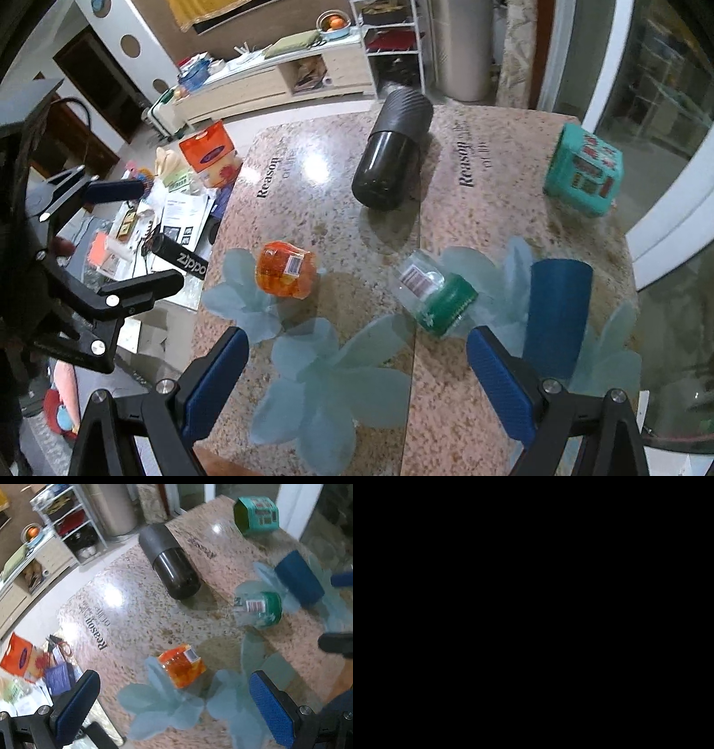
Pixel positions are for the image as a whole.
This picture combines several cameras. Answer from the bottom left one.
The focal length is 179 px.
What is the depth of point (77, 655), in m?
0.343
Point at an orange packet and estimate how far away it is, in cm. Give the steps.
Position in the image: (184, 666)
Edges: (172, 649), (194, 681)
Size in the image = √((194 - 172)² + (681 - 649)²) = 39 px
Physical size ≈ 6.1 cm
Depth = focal length × physical size / size in the image = 179 × 6.1 / 39 = 28.0 cm
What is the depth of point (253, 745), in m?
0.244
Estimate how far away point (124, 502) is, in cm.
126.8
